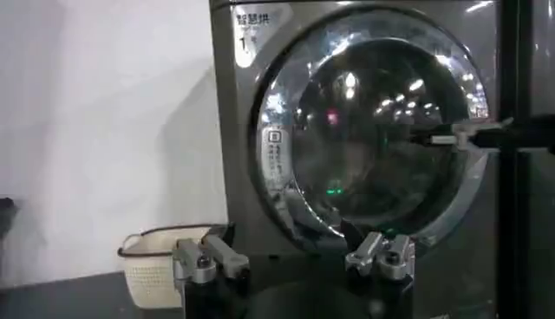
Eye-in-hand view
The camera is separated from the spot at pixel (x=498, y=231) by 683 millimeters.
From the lens, the spot at pixel (x=386, y=72) is about 607 millimeters away.
Looking through the camera, the spot at pixel (x=248, y=120) is about 604 millimeters away.
Straight-line distance, the spot at pixel (x=498, y=231) to the spot at pixel (x=498, y=202): 72 millimeters.
distance from the spot at pixel (x=430, y=266) to the spot at pixel (x=248, y=120) is roughly 539 millimeters
The estimated depth of the spot at pixel (x=249, y=197) from the camera is 619 millimeters.
The distance between the lens and the spot at pixel (x=430, y=266) is 667 millimeters.
The camera is separated from the spot at pixel (x=497, y=181) by 670 millimeters.
